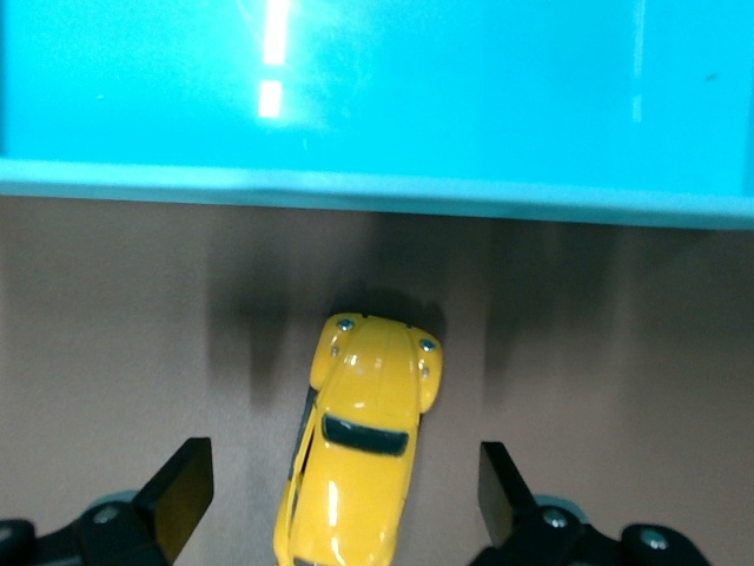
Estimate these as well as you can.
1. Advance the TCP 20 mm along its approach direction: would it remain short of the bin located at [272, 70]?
Yes
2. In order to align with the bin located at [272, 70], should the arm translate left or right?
Left
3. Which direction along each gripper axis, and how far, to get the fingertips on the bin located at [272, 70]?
33 mm left, then 144 mm up, then 40 mm forward
